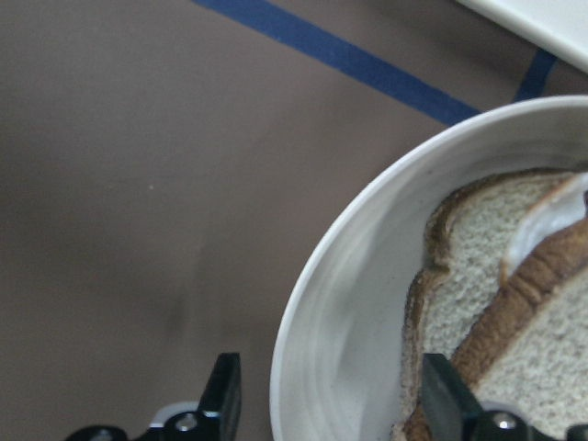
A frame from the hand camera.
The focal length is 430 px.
move to the plate near column 335, row 365 in tool frame ... 0.2 centimetres to the right / 0.3 centimetres up / 0.1 centimetres forward
horizontal and vertical fingertip correction for the bread near column 470, row 229 ... 4.8 centimetres to the right / 5.6 centimetres up
